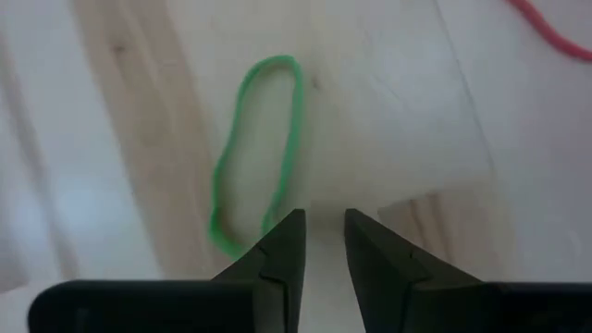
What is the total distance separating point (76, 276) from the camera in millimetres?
134

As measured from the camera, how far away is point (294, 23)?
11.6 cm

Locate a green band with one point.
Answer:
(257,158)

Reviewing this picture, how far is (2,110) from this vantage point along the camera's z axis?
135mm

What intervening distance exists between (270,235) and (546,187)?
0.101 metres

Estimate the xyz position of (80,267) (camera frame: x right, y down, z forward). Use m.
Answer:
(-0.098, 0.045, 0.133)

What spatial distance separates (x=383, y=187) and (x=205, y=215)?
73 millimetres

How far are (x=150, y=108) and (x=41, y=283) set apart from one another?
0.096 m

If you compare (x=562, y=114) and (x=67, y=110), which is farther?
(x=67, y=110)

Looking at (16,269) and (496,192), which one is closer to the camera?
(496,192)

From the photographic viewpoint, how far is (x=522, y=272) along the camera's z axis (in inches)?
4.29

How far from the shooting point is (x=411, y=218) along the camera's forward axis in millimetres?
113

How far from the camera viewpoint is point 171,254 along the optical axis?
0.417ft

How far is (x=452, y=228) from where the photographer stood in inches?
4.39

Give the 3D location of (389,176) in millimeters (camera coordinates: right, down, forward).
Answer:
(35, 3, 114)

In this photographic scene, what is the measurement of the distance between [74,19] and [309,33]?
0.338 ft

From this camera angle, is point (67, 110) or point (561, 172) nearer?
point (561, 172)

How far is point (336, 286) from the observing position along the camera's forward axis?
0.118 m
